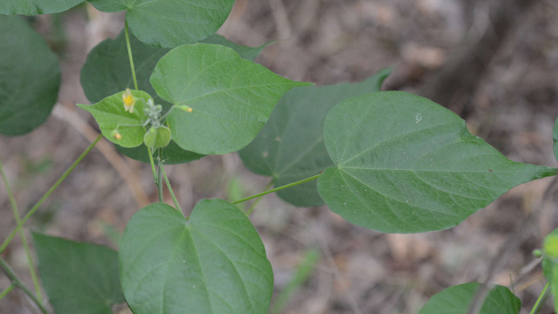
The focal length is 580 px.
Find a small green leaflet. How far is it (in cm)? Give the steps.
Location: (410, 165)
Endpoints: (328, 149), (555, 173)
Size in pixels = √((555 - 328)² + (173 - 149)²) = 228 px
Real size ≈ 7.5 cm
Distance from the camera = focal length × real size / size in pixels = 580 × 7.5 / 228 = 19.1 cm
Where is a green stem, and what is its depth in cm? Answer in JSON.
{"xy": [16, 215], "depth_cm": 26.5}
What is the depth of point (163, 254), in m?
0.174
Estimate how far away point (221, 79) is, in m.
0.192
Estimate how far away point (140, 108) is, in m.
0.194
